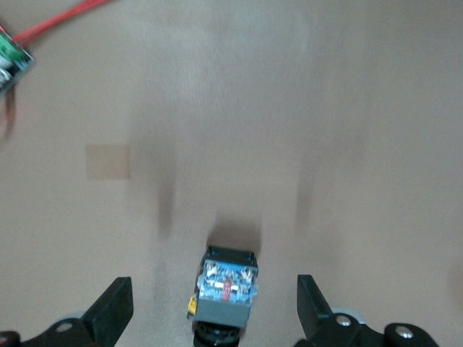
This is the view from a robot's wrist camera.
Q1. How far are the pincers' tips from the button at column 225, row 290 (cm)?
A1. 0.9 centimetres.

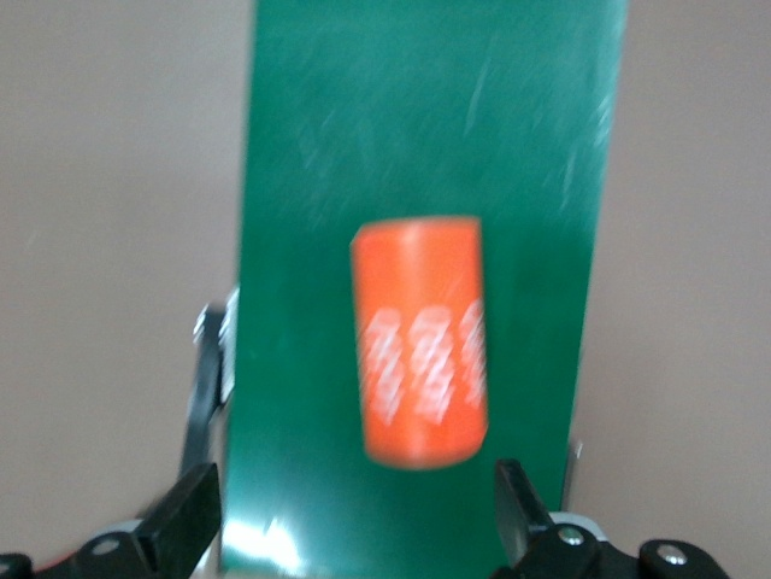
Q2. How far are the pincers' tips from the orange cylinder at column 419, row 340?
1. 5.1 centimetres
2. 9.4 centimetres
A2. 1.

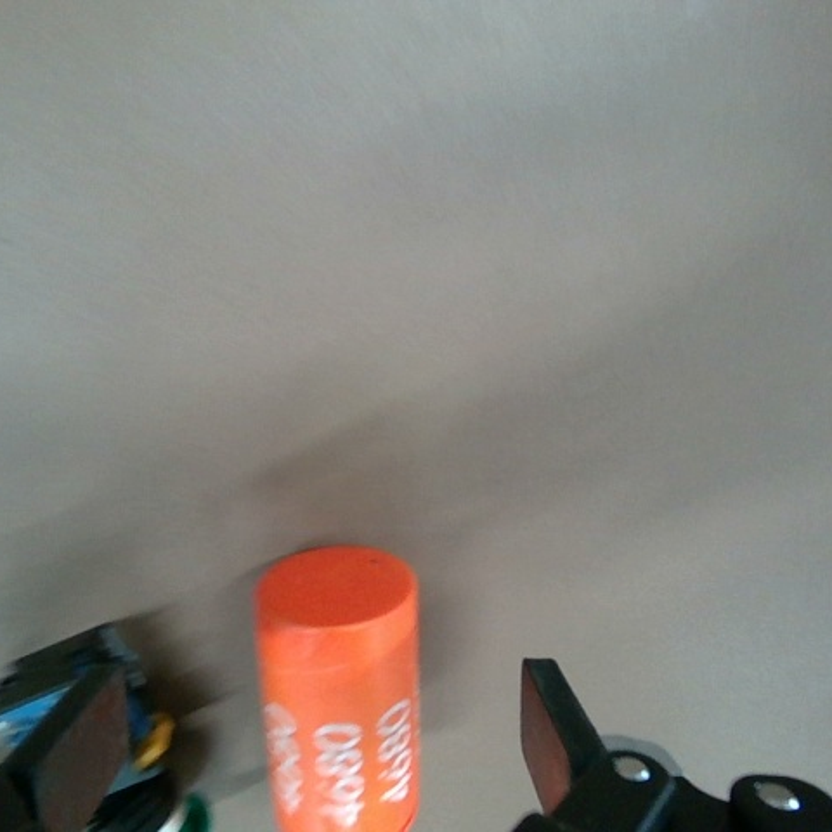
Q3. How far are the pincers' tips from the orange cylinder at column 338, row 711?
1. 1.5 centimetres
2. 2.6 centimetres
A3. 2.

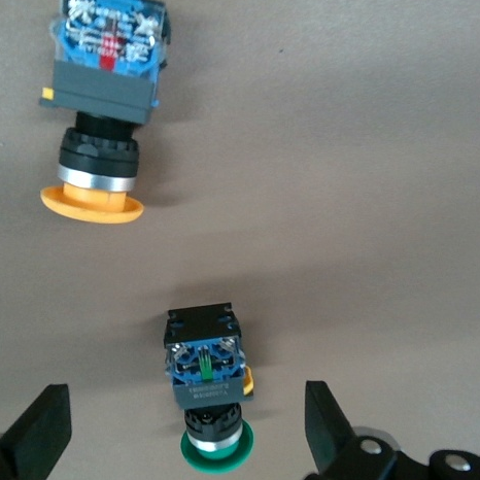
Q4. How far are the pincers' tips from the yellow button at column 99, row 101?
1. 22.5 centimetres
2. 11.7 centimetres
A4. 2.

